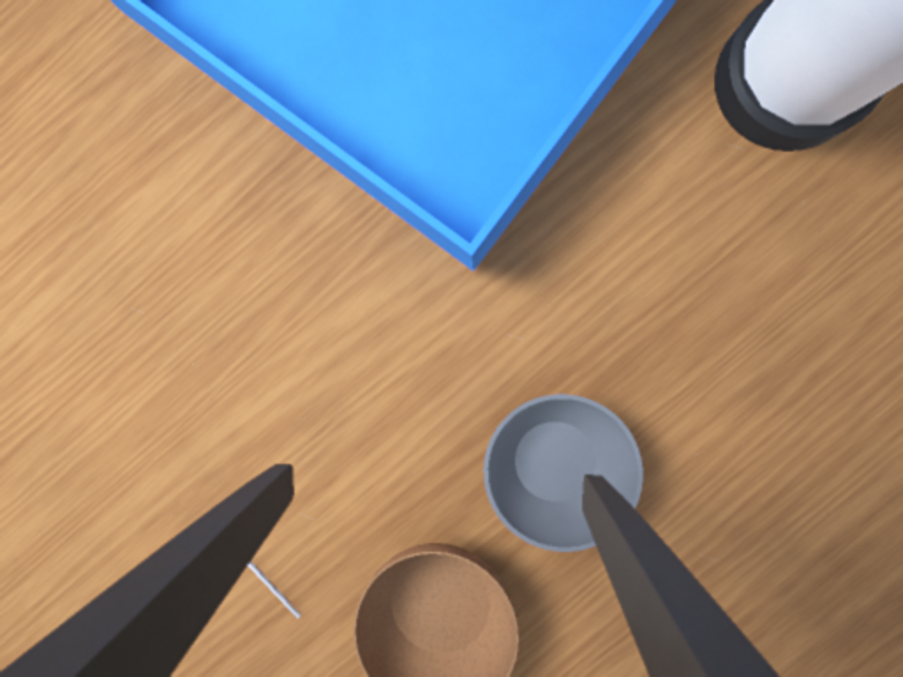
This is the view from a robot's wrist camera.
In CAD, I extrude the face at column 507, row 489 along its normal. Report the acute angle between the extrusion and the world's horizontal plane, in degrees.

39

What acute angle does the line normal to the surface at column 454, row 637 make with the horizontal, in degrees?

90

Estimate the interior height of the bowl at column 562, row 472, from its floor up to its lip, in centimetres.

2.4

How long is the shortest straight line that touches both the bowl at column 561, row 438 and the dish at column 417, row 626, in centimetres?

2.5

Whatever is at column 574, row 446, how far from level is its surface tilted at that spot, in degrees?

0

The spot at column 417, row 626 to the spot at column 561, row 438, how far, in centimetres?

15.2

